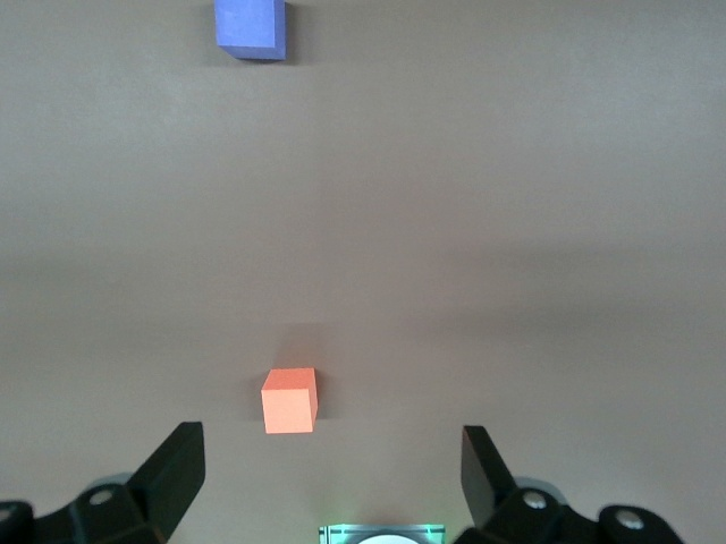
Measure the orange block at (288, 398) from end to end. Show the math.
True size ≈ 8.2 cm
Edge pixels: (288, 368), (290, 431)
Size in the image = sqrt((290 - 288)^2 + (431 - 368)^2) = 63 px
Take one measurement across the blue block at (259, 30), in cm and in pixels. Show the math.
True size ≈ 7.0 cm
Edge pixels: (217, 30), (285, 30)
Size in the image = 285 - 217 = 68 px
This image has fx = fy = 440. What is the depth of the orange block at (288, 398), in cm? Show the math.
Distance = focal length * true size / size in the image = 440 * 8.2 / 63 = 57.3 cm
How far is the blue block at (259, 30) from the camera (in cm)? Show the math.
Distance = focal length * true size / size in the image = 440 * 7.0 / 68 = 45.3 cm
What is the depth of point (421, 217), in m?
0.551
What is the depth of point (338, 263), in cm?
56.7
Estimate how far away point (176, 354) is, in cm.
60.1
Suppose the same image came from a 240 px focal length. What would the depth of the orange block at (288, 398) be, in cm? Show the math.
Distance = focal length * true size / size in the image = 240 * 8.2 / 63 = 31.2 cm
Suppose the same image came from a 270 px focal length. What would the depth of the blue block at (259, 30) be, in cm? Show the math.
Distance = focal length * true size / size in the image = 270 * 7.0 / 68 = 27.8 cm
